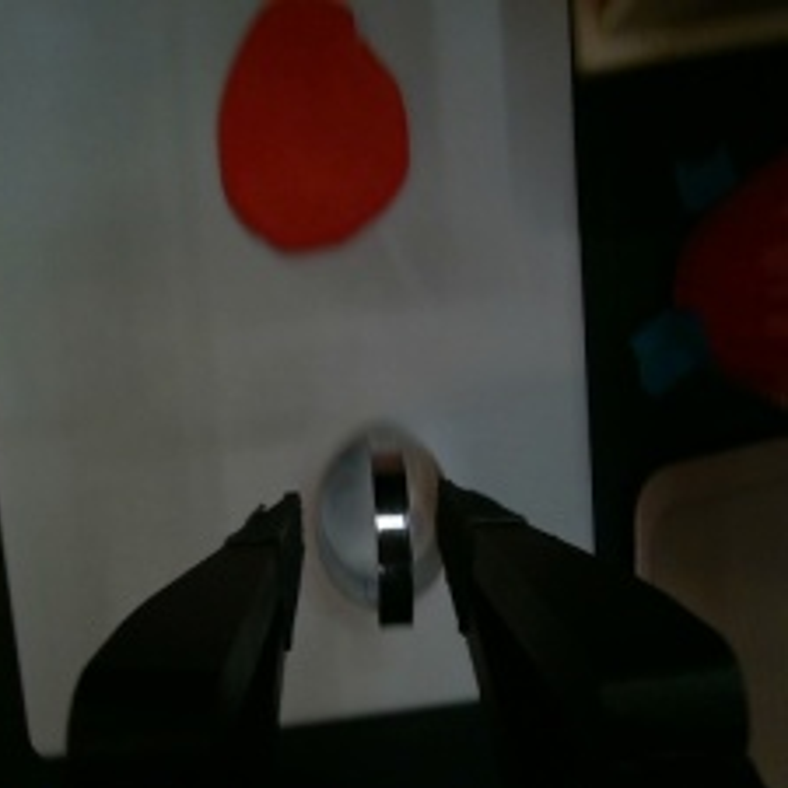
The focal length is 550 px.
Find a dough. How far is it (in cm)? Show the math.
Position in the image: (313, 124)
Edge pixels: (218, 126), (404, 126)
Apparent size = 404 − 218 = 186 px
True size ≈ 8.1 cm
Depth = focal length × true size ÷ apparent size = 550 × 8.1 ÷ 186 = 24.0 cm
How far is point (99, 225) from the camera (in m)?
0.24
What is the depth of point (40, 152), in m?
0.24
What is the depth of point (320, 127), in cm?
23.9
